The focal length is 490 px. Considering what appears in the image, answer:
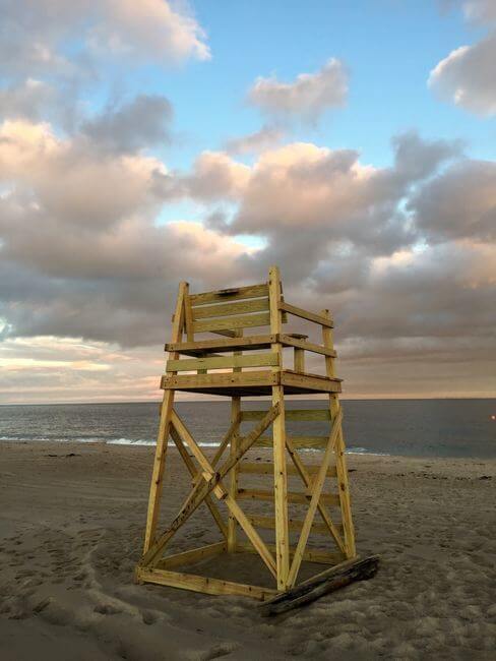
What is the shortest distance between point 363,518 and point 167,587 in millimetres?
5350

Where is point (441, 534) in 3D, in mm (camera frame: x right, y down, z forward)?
(3330, 3504, 8344)

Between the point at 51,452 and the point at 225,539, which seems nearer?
the point at 225,539

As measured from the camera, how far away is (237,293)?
20.1ft

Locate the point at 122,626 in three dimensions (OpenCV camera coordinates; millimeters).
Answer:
(-1166, 2753, 4508)

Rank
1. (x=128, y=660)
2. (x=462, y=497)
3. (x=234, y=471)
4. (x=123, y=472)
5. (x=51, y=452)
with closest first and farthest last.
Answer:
(x=128, y=660) → (x=234, y=471) → (x=462, y=497) → (x=123, y=472) → (x=51, y=452)

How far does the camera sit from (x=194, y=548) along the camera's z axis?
775 cm

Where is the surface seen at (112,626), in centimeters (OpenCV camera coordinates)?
(-127, 276, 453)

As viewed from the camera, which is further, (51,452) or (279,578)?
(51,452)

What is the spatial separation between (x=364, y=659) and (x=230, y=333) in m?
4.41

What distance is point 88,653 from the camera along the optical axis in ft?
13.3

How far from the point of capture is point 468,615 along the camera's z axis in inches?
188

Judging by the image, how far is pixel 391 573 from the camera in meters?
6.19

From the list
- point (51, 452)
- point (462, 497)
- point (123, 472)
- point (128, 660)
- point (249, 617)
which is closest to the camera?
point (128, 660)

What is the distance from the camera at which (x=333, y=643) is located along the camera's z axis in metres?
4.16

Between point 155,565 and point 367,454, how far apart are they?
38.0m

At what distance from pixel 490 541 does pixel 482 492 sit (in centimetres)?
908

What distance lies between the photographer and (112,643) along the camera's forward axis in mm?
4254

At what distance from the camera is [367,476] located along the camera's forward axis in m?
20.3

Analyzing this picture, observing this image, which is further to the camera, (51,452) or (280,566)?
(51,452)

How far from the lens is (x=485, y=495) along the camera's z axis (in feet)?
48.4

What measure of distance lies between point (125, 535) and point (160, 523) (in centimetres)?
139

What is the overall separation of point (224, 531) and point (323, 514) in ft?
5.54
